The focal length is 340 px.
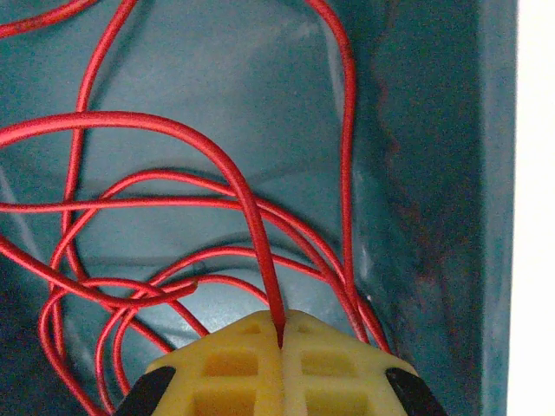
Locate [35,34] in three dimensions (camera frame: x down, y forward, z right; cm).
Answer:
(-5.5, 10.7, -7.6)

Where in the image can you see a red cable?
(252,217)

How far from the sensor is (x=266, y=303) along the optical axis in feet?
0.45

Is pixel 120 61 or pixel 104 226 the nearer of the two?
pixel 120 61

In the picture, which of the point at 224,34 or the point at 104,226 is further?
the point at 104,226

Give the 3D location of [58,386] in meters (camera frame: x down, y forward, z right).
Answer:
(0.077, 0.145, -0.093)

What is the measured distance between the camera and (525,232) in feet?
0.42

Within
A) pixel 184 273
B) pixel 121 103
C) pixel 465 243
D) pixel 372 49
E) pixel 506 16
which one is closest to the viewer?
pixel 506 16

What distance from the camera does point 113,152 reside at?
0.394 feet

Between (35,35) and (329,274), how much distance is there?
0.413 feet

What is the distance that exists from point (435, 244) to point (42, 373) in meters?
0.16

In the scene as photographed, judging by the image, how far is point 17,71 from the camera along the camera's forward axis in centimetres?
11.1

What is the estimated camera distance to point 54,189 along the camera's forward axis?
4.94 inches

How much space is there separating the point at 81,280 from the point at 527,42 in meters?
0.18

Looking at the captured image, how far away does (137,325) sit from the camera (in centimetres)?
14.4

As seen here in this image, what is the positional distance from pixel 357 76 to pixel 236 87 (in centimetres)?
3.9

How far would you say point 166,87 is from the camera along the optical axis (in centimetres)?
11.2

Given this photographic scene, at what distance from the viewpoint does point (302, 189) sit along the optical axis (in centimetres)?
12.2
